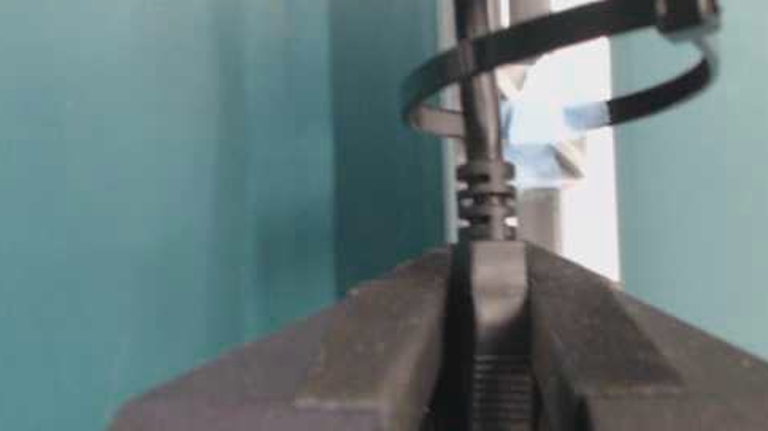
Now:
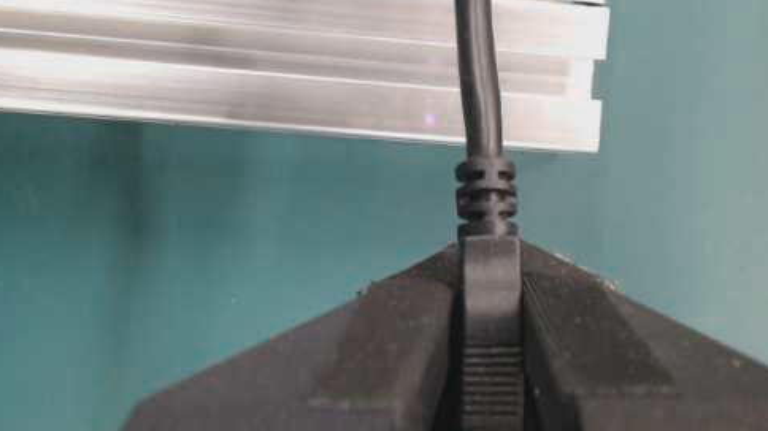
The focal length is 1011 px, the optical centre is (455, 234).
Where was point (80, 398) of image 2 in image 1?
out of view
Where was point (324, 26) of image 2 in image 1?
out of view
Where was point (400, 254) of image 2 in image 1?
out of view
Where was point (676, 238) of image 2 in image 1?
out of view
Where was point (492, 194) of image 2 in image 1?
moved
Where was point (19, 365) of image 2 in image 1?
out of view
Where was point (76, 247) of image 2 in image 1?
out of view
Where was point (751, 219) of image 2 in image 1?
out of view
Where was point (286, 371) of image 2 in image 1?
on the gripper
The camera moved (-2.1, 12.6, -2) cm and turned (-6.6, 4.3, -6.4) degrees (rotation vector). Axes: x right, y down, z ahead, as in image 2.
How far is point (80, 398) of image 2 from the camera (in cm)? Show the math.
In image 1: out of view, so can't triangulate
Estimated depth ≈ 21.7 cm
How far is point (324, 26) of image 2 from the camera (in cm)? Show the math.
In image 1: out of view, so can't triangulate
Estimated depth ≈ 19.4 cm
